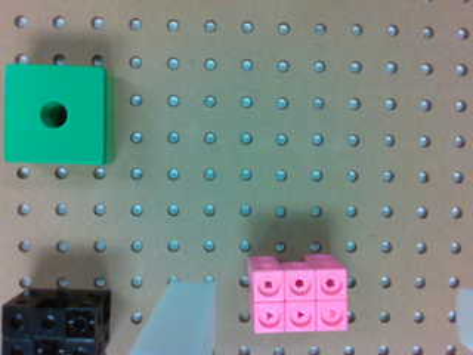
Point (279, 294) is 0.040 meters above the work surface.
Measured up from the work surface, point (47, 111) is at 0.023 meters.
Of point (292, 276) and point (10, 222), point (10, 222) is lower.
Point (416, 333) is 0.000 meters above the work surface.
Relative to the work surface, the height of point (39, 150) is 0.030 meters.
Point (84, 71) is 0.030 meters above the work surface.
